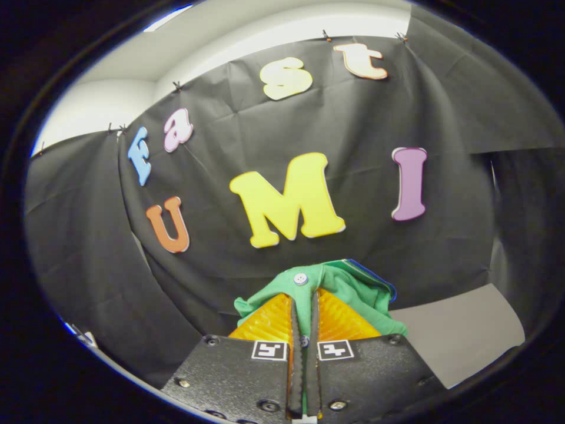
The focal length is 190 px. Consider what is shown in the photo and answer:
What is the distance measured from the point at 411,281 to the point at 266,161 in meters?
0.783

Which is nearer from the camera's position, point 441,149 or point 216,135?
point 441,149

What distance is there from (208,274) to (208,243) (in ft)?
0.654

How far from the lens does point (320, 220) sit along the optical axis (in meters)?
0.629

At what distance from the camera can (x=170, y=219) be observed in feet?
2.709

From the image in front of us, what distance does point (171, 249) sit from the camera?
0.873 metres

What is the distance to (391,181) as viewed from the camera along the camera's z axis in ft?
1.769

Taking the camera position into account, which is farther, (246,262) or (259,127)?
(246,262)

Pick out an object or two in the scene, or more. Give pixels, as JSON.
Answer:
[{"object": "green garment", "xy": [358, 288]}]

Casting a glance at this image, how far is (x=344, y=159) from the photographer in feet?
1.838

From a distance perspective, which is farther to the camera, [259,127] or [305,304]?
[259,127]

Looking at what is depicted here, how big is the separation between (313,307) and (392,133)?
634 millimetres

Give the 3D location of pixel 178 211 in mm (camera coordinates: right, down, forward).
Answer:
(-496, -3, 797)

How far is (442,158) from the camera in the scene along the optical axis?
457mm

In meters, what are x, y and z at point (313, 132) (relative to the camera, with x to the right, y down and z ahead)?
(0.095, -0.298, 0.564)

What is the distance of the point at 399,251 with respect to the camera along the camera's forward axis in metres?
0.589

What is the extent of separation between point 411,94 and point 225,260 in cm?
107.7

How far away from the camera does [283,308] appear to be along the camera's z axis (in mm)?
109
